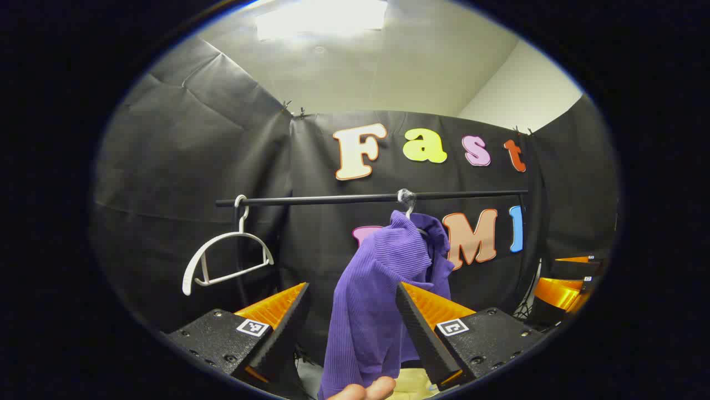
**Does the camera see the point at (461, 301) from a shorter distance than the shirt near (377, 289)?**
No.

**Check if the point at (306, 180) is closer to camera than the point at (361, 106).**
Yes.

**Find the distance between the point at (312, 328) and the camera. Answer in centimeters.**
About 55.9cm.

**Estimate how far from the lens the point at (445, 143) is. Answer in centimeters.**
About 79.6cm.

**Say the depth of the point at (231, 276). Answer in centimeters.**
About 24.4cm.

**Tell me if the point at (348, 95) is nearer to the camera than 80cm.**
No.

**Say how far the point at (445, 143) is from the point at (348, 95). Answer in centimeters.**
About 153.7cm.

